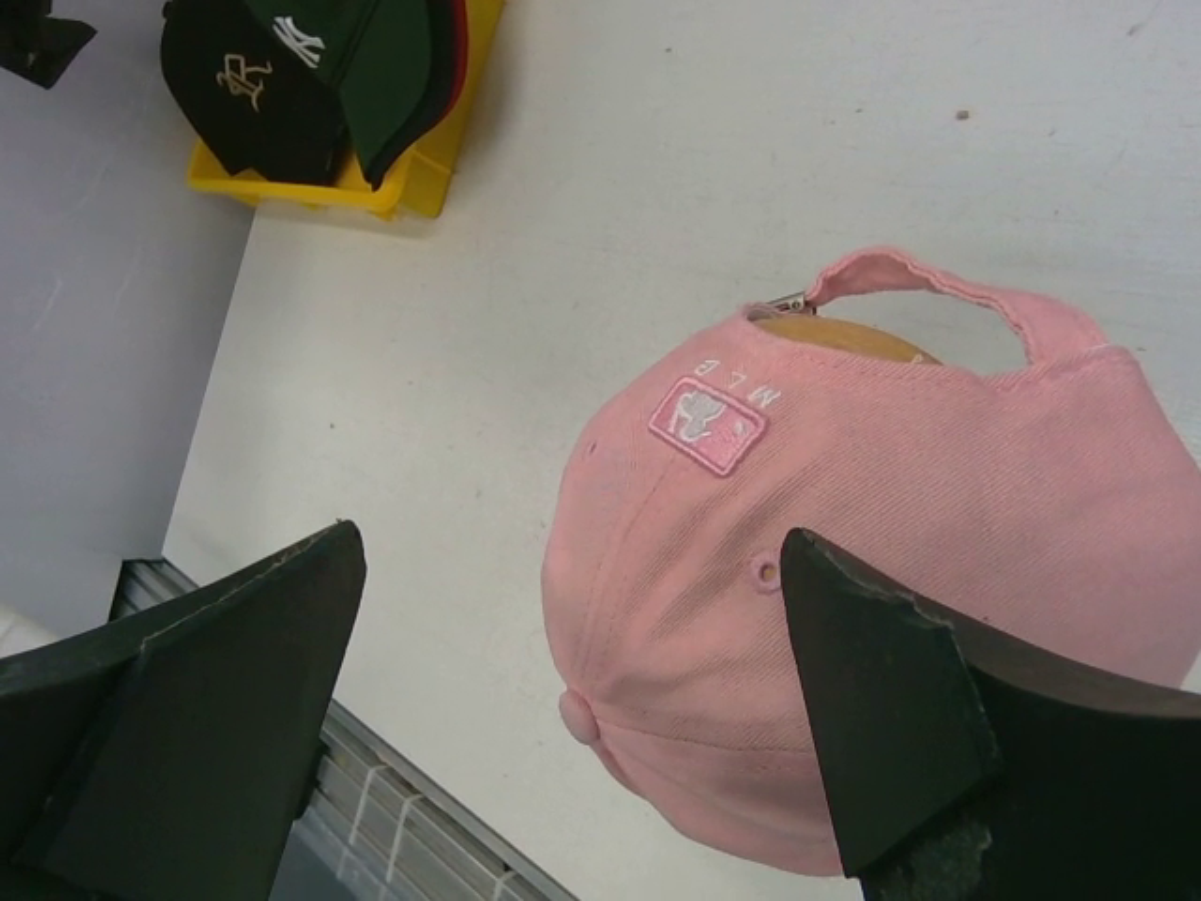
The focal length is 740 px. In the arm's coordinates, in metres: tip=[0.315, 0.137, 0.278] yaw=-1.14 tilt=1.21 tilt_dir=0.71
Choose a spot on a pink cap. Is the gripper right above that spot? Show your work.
Pink cap: pixel (1027, 498)
Spot straight below the gripper: (646, 555)
Gap right in the picture ≈ 0.078 m
Gap up in the picture ≈ 0.008 m
Picture right, in the arm's axes = (cos(yaw), sin(yaw)) = (cos(-1.14), sin(-1.14)) = (0.418, -0.909)
Picture up, in the arm's axes = (-sin(yaw), cos(yaw)) = (0.909, 0.418)
Move = gap right · picture right + gap up · picture up = 0.078 · (0.418, -0.909) + 0.008 · (0.909, 0.418) = (0.040, -0.068) m
New position = tip + move = (0.315, 0.137) + (0.040, -0.068) = (0.355, 0.069) m
Length of the move = √(0.040² + (-0.068)²) = 0.079 m
Lined up (within 0.02 m)? 0.079 ≥ 0.02, so no
